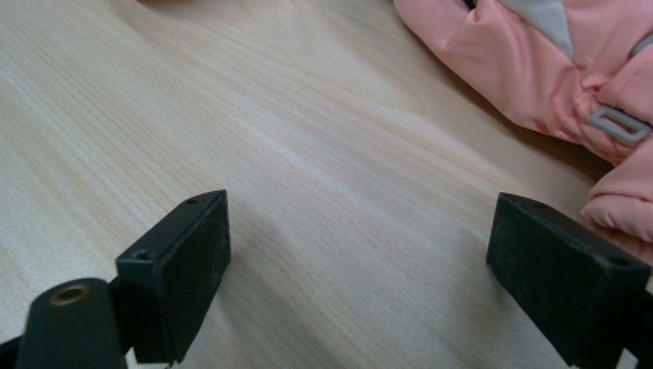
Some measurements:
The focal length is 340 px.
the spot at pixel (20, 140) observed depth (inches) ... 5
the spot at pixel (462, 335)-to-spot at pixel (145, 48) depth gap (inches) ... 2
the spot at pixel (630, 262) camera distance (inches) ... 2
